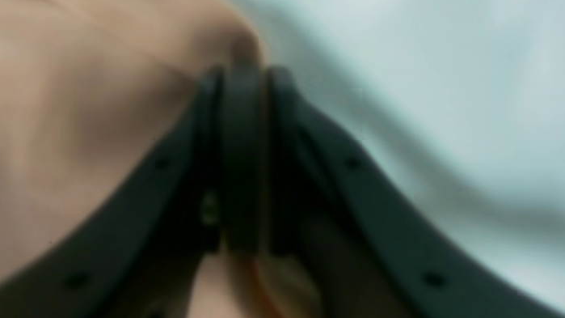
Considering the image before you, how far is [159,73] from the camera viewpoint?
126 millimetres

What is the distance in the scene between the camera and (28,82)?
0.420 ft

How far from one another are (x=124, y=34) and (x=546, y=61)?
0.117 m

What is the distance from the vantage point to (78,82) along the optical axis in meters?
0.127

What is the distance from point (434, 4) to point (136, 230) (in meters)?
0.100

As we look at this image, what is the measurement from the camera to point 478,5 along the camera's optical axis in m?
0.120

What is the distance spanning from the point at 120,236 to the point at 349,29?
0.293 ft

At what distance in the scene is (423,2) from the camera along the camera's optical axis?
0.402ft

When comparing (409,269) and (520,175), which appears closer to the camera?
(409,269)

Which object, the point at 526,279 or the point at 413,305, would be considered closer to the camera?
the point at 413,305

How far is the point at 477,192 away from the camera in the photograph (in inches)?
4.97

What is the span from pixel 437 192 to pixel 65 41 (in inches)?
4.61

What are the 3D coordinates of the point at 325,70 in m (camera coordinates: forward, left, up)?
(0.129, -0.012, 0.026)

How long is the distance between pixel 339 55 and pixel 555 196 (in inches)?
2.71

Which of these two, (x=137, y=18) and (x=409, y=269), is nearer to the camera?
(x=409, y=269)

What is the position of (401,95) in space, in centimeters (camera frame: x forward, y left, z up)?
(12.7, -3.3, 1.8)

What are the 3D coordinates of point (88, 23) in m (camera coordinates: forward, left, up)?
(0.127, 0.058, 0.041)

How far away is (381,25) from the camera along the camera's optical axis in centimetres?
12.5

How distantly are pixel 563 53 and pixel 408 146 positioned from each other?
0.046m

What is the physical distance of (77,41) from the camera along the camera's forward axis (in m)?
0.127

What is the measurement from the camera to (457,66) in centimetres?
12.3
